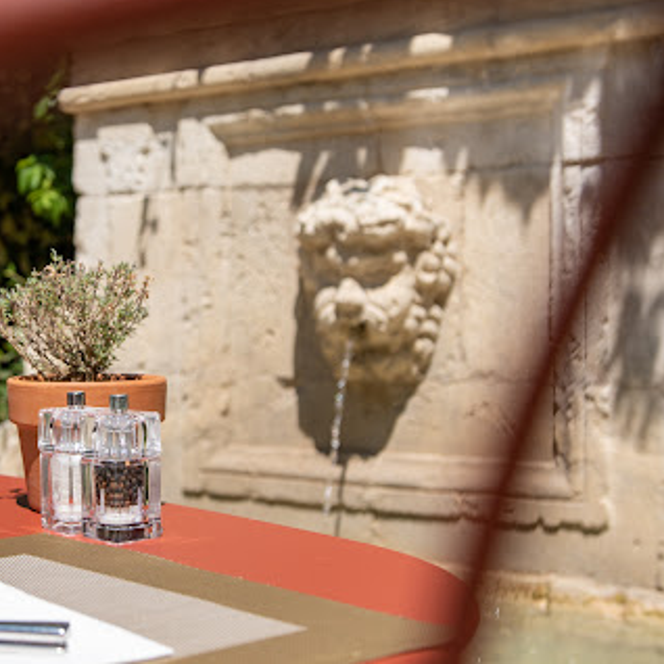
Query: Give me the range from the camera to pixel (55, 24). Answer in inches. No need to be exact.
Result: about 18in
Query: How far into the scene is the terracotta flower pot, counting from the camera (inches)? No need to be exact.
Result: about 44in
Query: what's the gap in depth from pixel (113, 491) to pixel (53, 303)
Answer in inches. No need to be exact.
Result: about 7in
